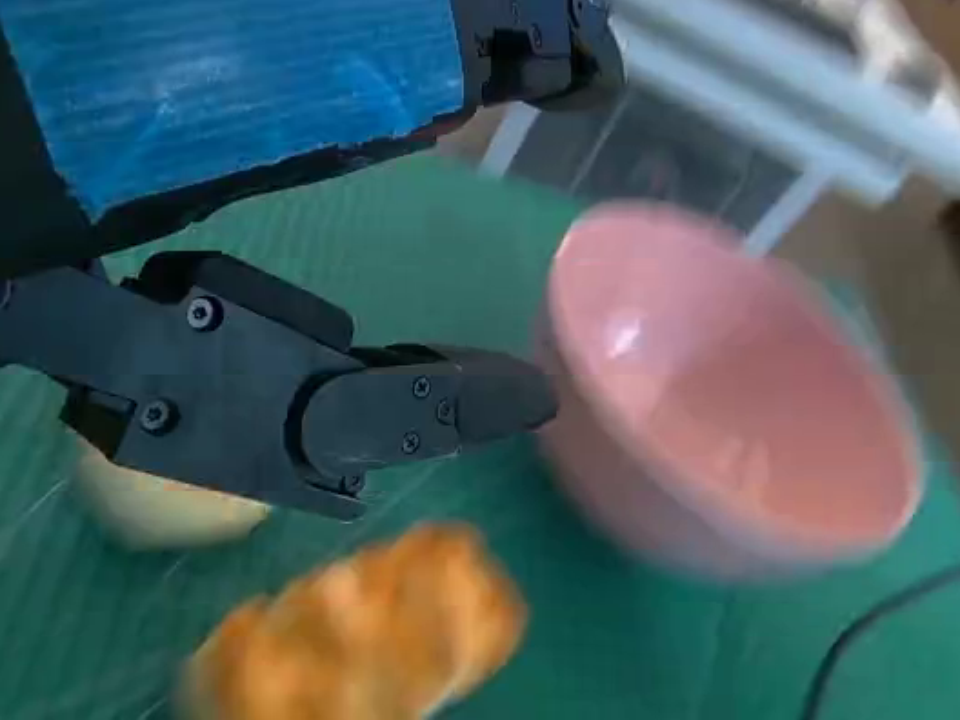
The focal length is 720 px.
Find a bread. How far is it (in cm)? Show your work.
Location: (146, 511)
Opposite edges: (80, 487), (235, 538)
Size in the image = √((235 − 80)² + (538 − 487)²) = 163 px
Real size ≈ 5.7 cm
Distance = focal length × real size / size in the image = 720 × 5.7 / 163 = 25.2 cm
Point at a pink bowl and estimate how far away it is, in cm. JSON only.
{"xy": [735, 442], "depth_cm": 38.6}
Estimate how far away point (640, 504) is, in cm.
28.4
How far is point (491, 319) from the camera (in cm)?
43.4
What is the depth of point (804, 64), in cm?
96.2
